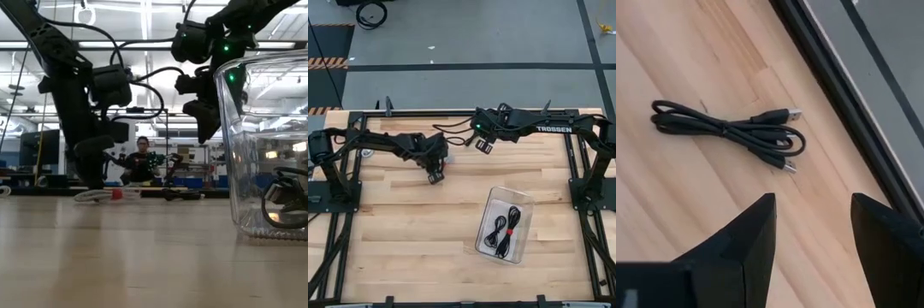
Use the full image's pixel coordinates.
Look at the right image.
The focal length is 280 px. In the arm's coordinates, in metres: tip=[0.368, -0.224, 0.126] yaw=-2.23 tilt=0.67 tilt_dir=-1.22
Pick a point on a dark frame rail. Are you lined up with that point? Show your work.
Dark frame rail: pixel (852, 111)
Where the gripper would land, going straight down: (743, 208)
Error right in the image ~ 0.099 m
Error up in the image ~ 0.091 m
Image right, in the arm's axes = (cos(yaw), sin(yaw)) = (cos(-2.23), sin(-2.23)) = (-0.612, -0.790)
Image up, in the arm's axes = (-sin(yaw), cos(yaw)) = (0.790, -0.612)
Move = error right * image right + error up * image up = 0.099 * (-0.612, -0.790) + 0.091 * (0.790, -0.612) = (0.011, -0.134) m
Goal = tip + move = (0.368, -0.224) + (0.011, -0.134) = (0.379, -0.358) m
Distance to move = sqrt(0.011**2 + (-0.134)**2) = 0.134 m
Lined up (within 0.02 m)? 0.134 >= 0.02, so no
